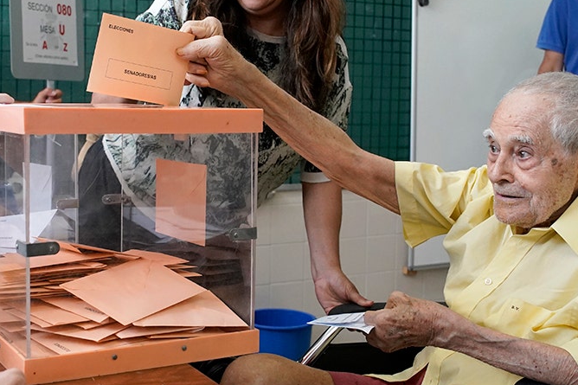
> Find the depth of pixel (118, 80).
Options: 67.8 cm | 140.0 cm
140.0 cm
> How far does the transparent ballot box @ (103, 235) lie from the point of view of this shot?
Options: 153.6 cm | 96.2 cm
153.6 cm
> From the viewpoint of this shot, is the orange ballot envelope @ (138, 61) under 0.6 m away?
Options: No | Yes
No
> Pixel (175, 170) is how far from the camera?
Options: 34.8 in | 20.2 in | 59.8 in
59.8 in
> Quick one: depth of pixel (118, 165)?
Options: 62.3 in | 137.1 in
62.3 in
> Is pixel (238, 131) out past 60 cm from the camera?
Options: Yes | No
Yes
